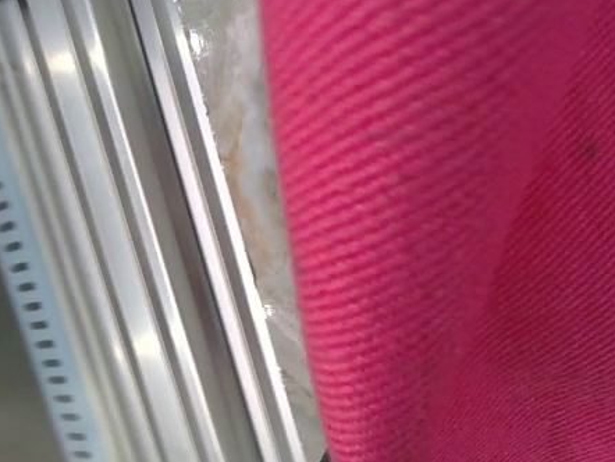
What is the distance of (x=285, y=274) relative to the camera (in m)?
0.208

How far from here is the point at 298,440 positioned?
0.219 meters

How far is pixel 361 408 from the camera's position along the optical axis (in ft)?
0.200

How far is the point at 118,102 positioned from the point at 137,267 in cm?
7.3

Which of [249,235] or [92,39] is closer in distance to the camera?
[249,235]

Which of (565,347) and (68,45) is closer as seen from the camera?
(565,347)

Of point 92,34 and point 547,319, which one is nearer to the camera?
point 547,319

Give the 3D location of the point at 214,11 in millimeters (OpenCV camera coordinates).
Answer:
(-33, -78, 204)

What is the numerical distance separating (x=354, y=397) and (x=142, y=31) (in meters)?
0.204

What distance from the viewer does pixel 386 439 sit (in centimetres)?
6.2

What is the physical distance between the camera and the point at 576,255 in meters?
0.092

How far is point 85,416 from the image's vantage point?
30.1 cm

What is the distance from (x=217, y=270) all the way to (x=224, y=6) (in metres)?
0.099

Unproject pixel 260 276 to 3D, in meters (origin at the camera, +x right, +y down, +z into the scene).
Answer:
(-0.018, 0.018, 0.214)

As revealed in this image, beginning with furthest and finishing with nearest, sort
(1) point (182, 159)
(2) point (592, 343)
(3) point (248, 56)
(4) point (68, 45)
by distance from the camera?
1. (4) point (68, 45)
2. (1) point (182, 159)
3. (3) point (248, 56)
4. (2) point (592, 343)

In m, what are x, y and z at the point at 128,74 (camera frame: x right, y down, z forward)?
(-0.073, -0.064, 0.235)

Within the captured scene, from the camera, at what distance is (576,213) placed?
0.091 metres

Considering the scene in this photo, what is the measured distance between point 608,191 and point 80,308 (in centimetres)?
26.0

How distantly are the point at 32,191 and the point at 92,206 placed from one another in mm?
45

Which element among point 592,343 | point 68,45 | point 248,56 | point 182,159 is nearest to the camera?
point 592,343

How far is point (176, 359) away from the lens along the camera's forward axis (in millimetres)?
252

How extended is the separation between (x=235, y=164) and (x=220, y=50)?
4.1 cm

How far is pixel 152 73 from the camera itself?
0.227 m
